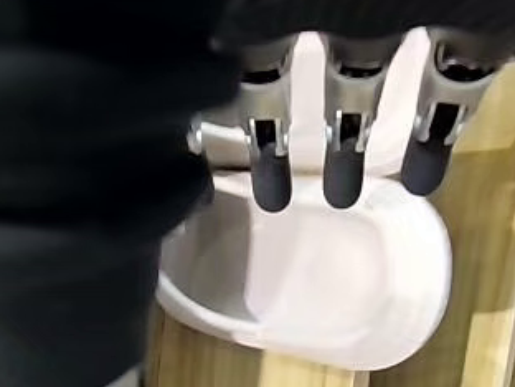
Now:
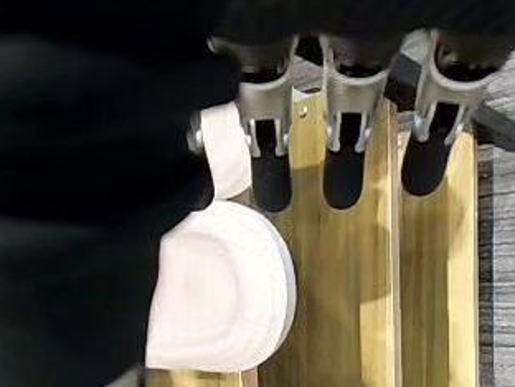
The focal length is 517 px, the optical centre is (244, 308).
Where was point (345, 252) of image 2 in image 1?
[467, 253]
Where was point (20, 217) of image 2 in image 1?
on the gripper
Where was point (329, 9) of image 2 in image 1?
on the gripper
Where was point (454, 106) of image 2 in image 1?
on the gripper
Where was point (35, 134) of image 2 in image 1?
on the gripper
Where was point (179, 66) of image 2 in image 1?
on the gripper
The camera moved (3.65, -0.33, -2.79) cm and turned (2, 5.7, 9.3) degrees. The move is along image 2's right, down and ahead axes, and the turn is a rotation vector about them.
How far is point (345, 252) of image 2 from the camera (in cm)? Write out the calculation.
Same point in image 1: (467, 253)
Lens distortion: small
With the camera's turn undone = (467, 253) rotated by (-2, -5.7, -9.3) degrees = (398, 243)
Shift in x = 398 − 345 = 53 px
Pixels from centre = 398 − 244 = 154 px
Depth = (focal length × move right − pixels from centre × move ahead) / shift = (517 × 3.65 − 154 × (-2.79)) / 53 = (1887.05 − (-429.66)) / 53 = 2316.71 / 53 = 43.7 cm
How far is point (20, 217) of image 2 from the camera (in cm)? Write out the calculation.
Same point in image 1: it moves with the camera, so can't triangulate
Depth ≈ 4.6 cm
